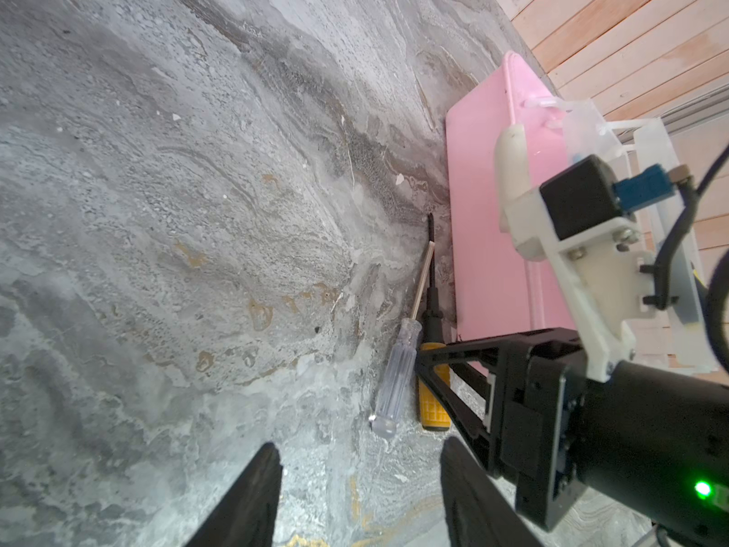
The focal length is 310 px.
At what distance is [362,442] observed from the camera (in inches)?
7.42

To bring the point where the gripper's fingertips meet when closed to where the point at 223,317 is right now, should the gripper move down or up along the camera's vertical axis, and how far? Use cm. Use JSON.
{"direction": "up", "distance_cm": 3.3}

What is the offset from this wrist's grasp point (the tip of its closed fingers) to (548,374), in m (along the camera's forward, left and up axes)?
(0.028, -0.074, 0.016)

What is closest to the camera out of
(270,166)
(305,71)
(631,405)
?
(631,405)

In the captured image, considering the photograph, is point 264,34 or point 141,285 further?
point 264,34

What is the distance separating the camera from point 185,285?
5.67 inches

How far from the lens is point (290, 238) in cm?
18.3

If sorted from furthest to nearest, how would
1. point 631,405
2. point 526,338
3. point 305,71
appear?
point 305,71 > point 526,338 > point 631,405

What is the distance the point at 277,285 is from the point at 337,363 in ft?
0.19

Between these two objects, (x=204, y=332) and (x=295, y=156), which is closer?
(x=204, y=332)

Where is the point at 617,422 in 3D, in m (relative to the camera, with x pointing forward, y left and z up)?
(0.124, -0.103, -0.056)

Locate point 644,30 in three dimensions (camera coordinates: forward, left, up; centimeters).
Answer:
(53.8, -47.5, 38.5)

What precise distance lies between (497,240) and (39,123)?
0.26 metres

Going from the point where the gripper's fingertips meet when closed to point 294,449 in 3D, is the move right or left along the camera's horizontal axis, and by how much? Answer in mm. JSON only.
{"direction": "left", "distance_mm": 36}

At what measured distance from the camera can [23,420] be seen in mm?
105

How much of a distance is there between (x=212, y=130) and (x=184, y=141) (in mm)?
16

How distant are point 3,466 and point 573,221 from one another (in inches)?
9.42

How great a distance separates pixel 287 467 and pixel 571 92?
80.3 cm

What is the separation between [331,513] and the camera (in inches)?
6.60

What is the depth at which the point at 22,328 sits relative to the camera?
109 mm

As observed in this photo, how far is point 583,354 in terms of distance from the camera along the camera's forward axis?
5.36 inches

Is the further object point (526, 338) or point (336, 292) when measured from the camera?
point (336, 292)

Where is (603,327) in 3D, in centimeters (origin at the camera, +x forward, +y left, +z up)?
(13.7, -10.6, -2.2)

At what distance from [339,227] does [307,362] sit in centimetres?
8.5

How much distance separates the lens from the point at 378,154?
246mm

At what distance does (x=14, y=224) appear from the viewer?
0.11 m

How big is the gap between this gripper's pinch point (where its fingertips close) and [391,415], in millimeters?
116
